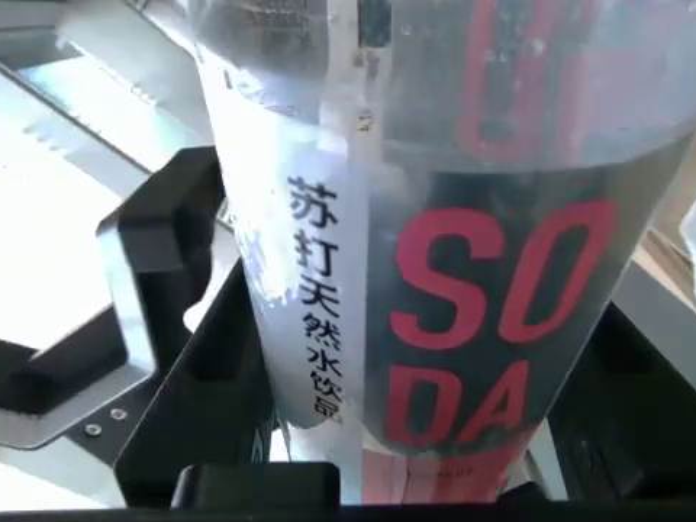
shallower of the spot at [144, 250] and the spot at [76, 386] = the spot at [144, 250]
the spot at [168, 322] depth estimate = 21.1cm
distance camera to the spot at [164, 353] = 21.4cm
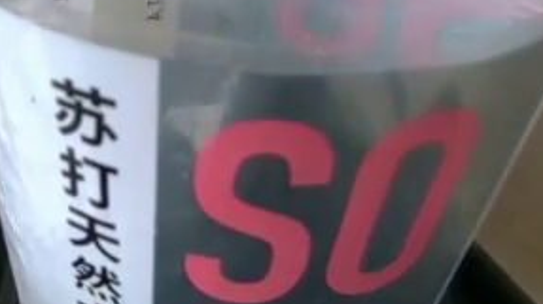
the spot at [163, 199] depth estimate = 5.6cm
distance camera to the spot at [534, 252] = 31.3cm
